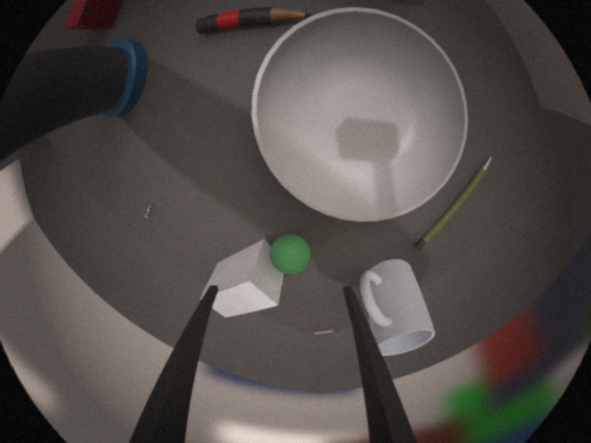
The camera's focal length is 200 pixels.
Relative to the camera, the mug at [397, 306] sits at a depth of 6 inches.
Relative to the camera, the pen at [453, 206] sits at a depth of 6 inches.
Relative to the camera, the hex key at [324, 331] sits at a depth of 12 inches.
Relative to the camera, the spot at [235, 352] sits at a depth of 87 inches.
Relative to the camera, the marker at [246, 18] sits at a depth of 3 inches.
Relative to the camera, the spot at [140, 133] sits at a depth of 6 inches.
